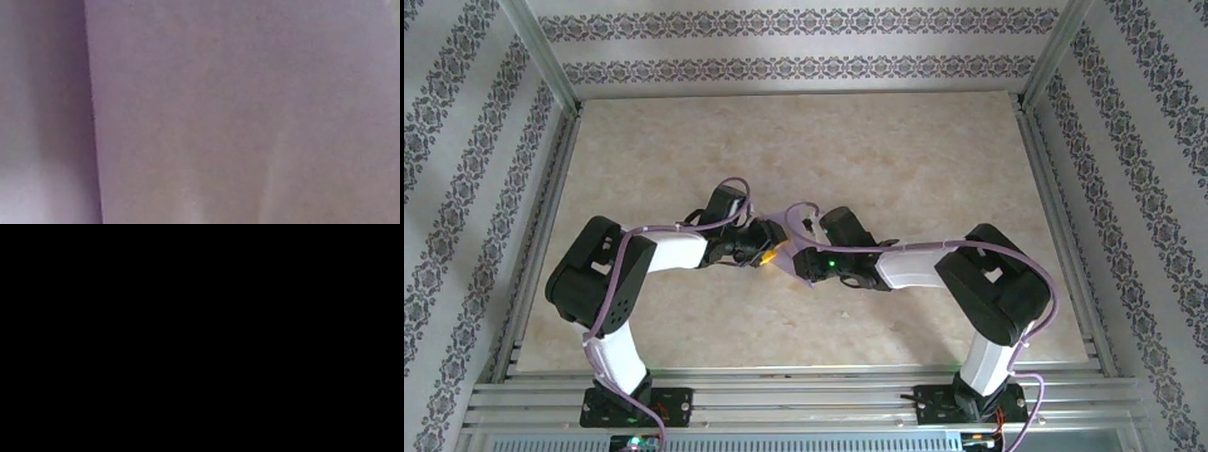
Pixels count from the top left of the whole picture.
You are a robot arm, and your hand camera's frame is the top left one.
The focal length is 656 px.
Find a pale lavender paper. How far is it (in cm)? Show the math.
Pixel: (216, 32)
Edges: (90, 52), (393, 26)
Apparent span = sqrt((393 - 90)^2 + (52 - 26)^2) = 304 px
Physical span: about 4.3 cm
Depth = focal length * physical span / apparent span = 656 * 4.3 / 304 = 9.3 cm
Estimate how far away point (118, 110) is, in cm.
9.3
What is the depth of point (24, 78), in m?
0.09
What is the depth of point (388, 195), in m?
0.09
